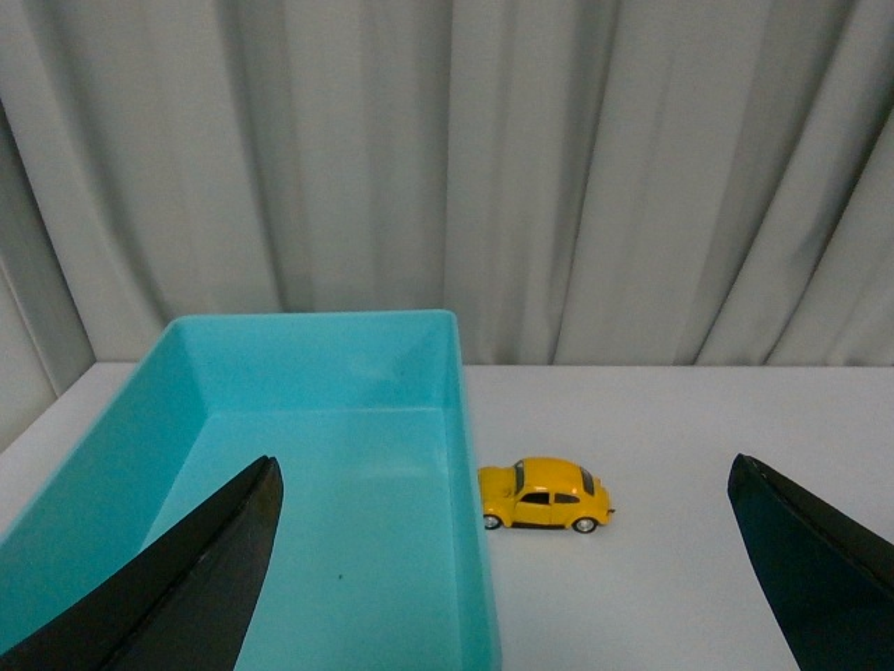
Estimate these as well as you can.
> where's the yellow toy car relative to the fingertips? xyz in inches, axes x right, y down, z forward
[2.4, 3.3, 11.3]
